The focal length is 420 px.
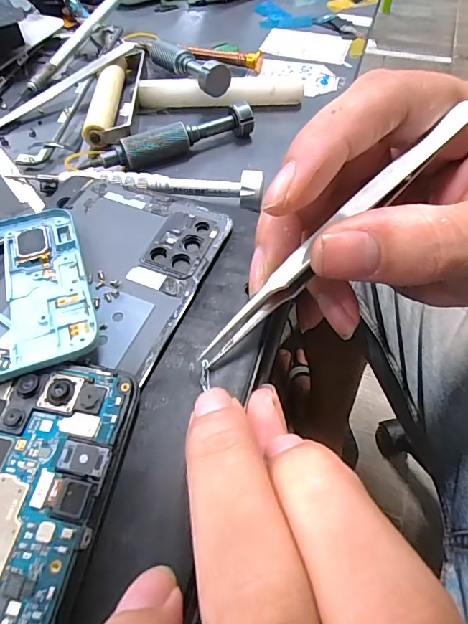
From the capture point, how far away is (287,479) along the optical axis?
9.3cm

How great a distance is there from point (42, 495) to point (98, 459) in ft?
0.050

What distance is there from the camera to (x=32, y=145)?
21.7 centimetres

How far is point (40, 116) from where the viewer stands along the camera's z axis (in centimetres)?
23.6

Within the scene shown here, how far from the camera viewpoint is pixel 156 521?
0.115m

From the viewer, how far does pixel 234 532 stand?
0.085 meters

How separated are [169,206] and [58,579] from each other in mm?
131

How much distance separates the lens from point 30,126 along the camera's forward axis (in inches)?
9.13

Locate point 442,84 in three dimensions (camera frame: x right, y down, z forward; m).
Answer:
(0.066, -0.073, 0.131)

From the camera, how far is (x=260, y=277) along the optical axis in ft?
0.436

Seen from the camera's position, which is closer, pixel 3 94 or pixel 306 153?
pixel 306 153

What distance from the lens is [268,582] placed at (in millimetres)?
79

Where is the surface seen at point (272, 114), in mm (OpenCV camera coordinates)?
(23, -119, 241)

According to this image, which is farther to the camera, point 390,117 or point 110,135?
point 110,135

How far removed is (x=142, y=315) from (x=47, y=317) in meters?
0.032

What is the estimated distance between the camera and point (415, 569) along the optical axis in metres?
0.078

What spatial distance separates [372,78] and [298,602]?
0.132 m

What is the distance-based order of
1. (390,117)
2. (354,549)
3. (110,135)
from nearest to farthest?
(354,549), (390,117), (110,135)

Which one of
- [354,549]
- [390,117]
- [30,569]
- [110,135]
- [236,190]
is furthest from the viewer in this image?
[110,135]

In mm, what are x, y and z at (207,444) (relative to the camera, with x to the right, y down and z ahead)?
(-6, 30, 100)

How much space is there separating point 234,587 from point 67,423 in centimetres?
6.3

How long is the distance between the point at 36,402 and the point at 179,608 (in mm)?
64

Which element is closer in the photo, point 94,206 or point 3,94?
point 94,206
